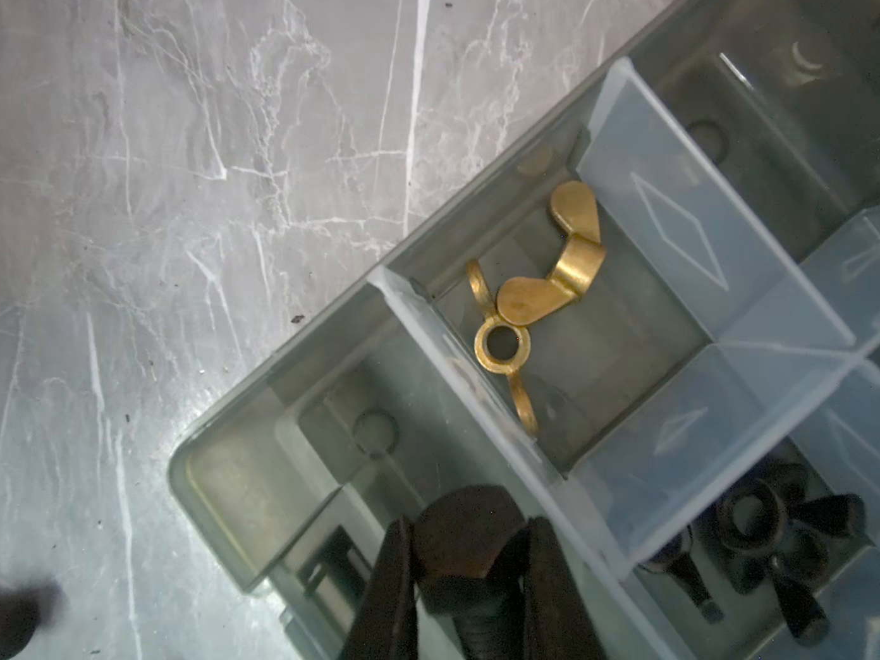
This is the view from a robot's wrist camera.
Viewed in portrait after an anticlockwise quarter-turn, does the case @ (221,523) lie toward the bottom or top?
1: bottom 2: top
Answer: 1
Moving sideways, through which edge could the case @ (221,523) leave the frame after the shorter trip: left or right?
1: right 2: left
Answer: 2
